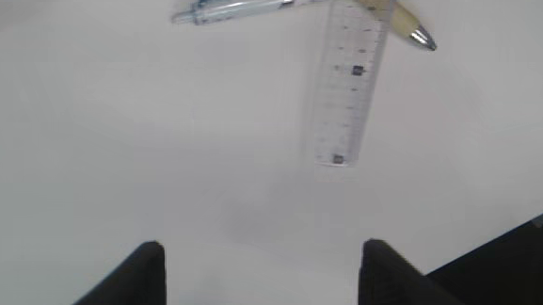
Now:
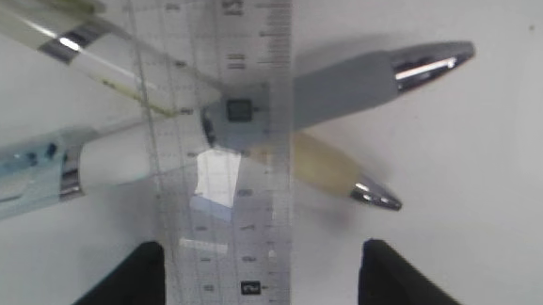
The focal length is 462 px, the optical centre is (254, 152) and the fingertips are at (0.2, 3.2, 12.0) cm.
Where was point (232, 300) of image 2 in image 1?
[345, 78]
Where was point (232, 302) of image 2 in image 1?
[345, 79]
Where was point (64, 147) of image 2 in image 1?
out of view
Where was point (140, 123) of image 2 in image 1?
out of view
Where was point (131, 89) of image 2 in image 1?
out of view
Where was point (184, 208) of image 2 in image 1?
[340, 15]
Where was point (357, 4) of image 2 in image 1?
out of view
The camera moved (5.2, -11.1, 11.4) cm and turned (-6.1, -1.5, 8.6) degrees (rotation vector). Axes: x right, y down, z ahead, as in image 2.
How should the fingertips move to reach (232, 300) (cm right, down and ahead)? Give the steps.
Match in image 1: (345, 78)
Lens distortion: small
Without the rotation = (345, 78) rotated by (6.1, 1.5, -8.6) degrees = (344, 12)
Parallax in y = 12 - 300 = -288 px
Pixels from centre = 12 - 152 = -140 px
Depth = (focal length * move down - pixels from centre * move ahead) / parallax = (462 * (-11.1) - (-140) * 11.4) / (-288) = (-5128.2 - (-1596)) / (-288) = -3532.2 / (-288) = 12.3 cm
Right of the camera = (x - centre x) * depth / focal length = (232 - 254) * 12.3 / 462 = -0.6 cm
Down from the camera = (y - centre y) * depth / focal length = (300 - 152) * 12.3 / 462 = 3.9 cm
Offset = (right, down, depth) - fingertips = (-0.6, 3.9, 12.3) - (0.2, 3.2, 12.0) = (-0.8, 0.7, 0.3) cm
Would closing now pinch that exact spot? yes
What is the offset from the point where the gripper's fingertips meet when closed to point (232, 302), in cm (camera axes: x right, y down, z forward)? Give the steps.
Match in image 1: (345, 79)
Lens distortion: small
Without the rotation = (345, 79) rotated by (6.1, 1.5, -8.6) degrees = (344, 13)
Parallax in y = 13 - 302 = -289 px
Pixels from centre = 13 - 152 = -139 px
Depth = (focal length * move down - pixels from centre * move ahead) / parallax = (462 * (-11.1) - (-139) * 11.4) / (-289) = (-5128.2 - (-1584.6)) / (-289) = -3543.6 / (-289) = 12.3 cm
Right of the camera = (x - centre x) * depth / focal length = (232 - 254) * 12.3 / 462 = -0.6 cm
Down from the camera = (y - centre y) * depth / focal length = (302 - 152) * 12.3 / 462 = 4.0 cm
Offset = (right, down, depth) - fingertips = (-0.6, 4.0, 12.3) - (0.2, 3.2, 12.0) = (-0.8, 0.8, 0.3) cm
Would closing now pinch that exact spot? yes
